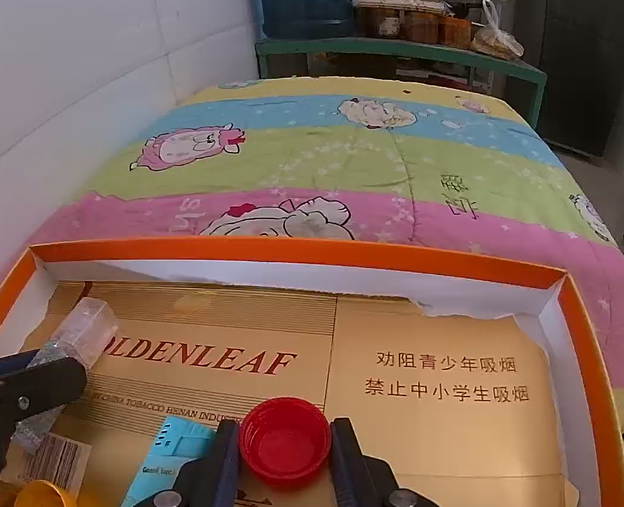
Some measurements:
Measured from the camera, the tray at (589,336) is 12 cm away.
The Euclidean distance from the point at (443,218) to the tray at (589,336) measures 13 cm.
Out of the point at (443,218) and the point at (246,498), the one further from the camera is the point at (443,218).
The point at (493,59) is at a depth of 83 cm.
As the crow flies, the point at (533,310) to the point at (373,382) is 9 cm.
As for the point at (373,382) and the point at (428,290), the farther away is the point at (428,290).
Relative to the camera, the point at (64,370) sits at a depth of 12 cm.
